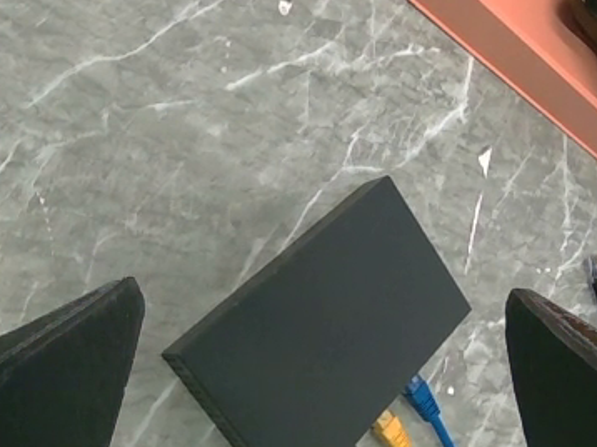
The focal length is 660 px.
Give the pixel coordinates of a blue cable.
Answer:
[424, 401]

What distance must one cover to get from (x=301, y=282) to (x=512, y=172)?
215mm

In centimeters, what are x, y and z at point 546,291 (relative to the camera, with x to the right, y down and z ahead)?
(18.2, 5.0, 46.7)

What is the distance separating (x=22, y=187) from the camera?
303mm

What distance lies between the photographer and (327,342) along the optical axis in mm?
339

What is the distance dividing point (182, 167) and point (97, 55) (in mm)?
68

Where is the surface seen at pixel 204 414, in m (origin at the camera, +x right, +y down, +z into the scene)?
(-0.046, 0.095, 0.328)

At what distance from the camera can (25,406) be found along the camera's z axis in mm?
101

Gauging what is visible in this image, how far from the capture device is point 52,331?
11.3 centimetres

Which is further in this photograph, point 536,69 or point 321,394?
point 536,69

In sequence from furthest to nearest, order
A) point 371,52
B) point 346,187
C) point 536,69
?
point 536,69
point 371,52
point 346,187

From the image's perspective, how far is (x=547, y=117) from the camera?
0.498 meters

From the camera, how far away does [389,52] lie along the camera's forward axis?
1.398 feet

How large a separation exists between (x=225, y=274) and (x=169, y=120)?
0.085 m

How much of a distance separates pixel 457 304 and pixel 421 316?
3.0 centimetres

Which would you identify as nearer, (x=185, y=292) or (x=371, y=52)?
(x=185, y=292)

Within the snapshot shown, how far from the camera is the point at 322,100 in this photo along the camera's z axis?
0.393m

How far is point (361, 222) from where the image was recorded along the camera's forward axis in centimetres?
36.1
